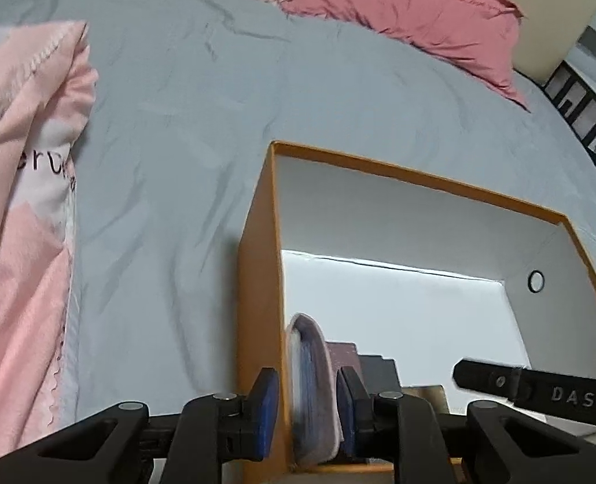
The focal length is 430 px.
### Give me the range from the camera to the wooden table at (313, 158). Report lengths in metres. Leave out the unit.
not visible

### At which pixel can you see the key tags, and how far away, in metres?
not in this picture

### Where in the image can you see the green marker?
not visible

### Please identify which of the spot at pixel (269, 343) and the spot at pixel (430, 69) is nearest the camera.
spot at pixel (269, 343)

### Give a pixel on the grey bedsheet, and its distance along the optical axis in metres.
(169, 132), 0.455 meters

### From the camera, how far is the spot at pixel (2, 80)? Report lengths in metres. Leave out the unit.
0.221

